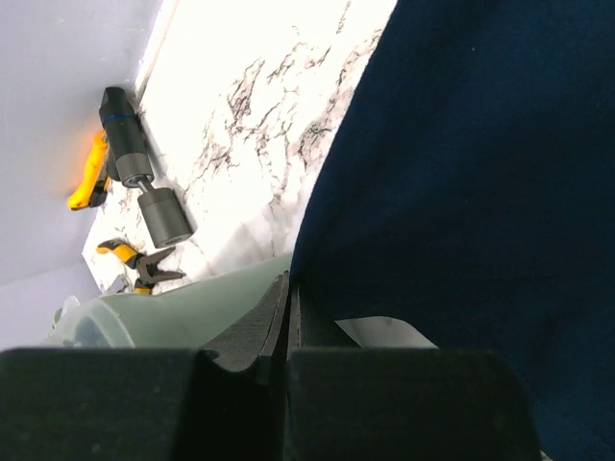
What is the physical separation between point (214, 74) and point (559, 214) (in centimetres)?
19.0

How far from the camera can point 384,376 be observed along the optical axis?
0.03m

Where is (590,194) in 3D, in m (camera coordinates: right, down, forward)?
(0.088, -0.013, 0.118)

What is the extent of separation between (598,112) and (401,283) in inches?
3.65

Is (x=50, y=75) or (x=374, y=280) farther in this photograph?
(x=50, y=75)

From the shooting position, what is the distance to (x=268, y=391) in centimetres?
4.5

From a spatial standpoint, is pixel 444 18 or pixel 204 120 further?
pixel 204 120

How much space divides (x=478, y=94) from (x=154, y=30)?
221 mm

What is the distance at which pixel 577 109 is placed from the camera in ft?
0.37

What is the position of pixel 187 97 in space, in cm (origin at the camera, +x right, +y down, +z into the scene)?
(-8.0, -9.0, 24.4)

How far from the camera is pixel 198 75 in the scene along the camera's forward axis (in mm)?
230

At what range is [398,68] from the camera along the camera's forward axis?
128 mm

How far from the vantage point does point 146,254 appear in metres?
0.36

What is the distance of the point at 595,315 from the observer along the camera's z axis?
4.99 inches

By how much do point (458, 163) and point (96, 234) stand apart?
1.423ft

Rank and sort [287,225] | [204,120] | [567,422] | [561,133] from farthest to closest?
[204,120] > [287,225] > [567,422] > [561,133]

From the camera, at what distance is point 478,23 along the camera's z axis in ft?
0.39

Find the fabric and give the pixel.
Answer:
[481,174]
